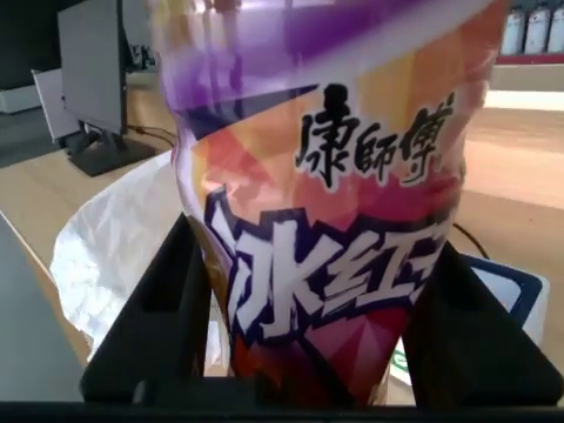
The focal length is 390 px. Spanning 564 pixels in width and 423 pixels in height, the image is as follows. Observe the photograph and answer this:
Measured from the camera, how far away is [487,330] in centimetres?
7.7

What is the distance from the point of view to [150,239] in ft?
1.522

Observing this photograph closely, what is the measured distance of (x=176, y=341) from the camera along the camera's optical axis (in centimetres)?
7.3

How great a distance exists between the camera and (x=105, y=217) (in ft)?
1.382

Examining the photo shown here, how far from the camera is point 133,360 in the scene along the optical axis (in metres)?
0.068

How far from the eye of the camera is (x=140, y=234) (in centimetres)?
45.9

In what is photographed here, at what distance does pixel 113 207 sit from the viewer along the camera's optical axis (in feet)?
1.394

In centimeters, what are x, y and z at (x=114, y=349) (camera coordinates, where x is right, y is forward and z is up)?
(-3.1, 7.0, -2.6)

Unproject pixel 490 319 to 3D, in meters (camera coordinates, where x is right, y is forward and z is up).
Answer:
(0.043, 0.080, -0.022)

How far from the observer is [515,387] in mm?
67

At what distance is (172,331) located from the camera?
0.075 m

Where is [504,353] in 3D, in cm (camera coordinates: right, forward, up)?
(4.2, 7.3, -2.7)
